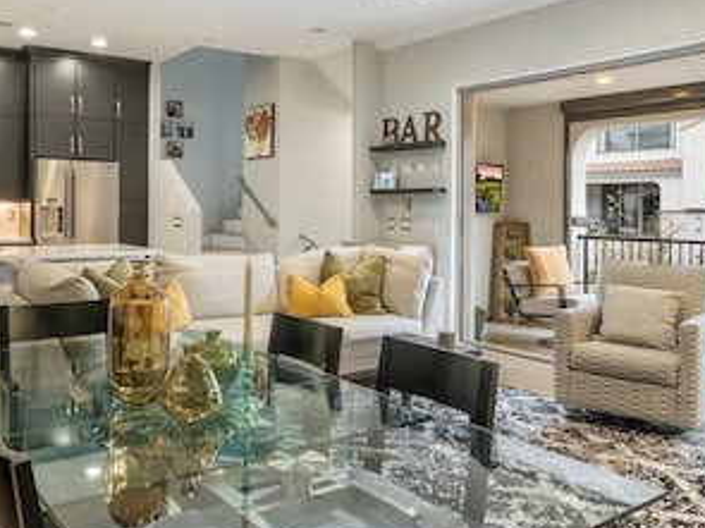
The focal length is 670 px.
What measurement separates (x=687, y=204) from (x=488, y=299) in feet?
22.1

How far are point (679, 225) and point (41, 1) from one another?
39.4 ft

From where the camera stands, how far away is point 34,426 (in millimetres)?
1836

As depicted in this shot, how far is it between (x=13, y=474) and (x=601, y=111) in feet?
25.7

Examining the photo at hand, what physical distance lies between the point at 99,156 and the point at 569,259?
561 cm

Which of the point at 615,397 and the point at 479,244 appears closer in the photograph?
the point at 615,397

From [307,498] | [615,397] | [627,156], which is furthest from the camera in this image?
[627,156]

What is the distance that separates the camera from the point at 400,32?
640cm

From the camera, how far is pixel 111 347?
194cm

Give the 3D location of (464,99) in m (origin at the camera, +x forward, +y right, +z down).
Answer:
(6.15, 0.99, -1.52)

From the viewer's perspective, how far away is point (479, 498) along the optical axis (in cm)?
163

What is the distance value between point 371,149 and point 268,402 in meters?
4.92

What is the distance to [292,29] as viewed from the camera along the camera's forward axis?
6.23 meters

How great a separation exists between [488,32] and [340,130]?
2.40 m

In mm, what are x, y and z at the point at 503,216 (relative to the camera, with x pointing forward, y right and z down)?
(8765, 1867, -639)

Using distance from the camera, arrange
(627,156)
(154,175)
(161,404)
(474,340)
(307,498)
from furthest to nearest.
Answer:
1. (627,156)
2. (154,175)
3. (474,340)
4. (161,404)
5. (307,498)

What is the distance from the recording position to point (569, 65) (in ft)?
17.1

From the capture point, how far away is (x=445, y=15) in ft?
19.3

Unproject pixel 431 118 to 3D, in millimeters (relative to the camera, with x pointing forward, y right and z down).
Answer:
(6310, 713, -1382)

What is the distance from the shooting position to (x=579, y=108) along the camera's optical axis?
801 centimetres

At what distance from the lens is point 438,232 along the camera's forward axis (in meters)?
6.39

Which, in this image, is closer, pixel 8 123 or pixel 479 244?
pixel 8 123

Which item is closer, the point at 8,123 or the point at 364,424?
the point at 364,424
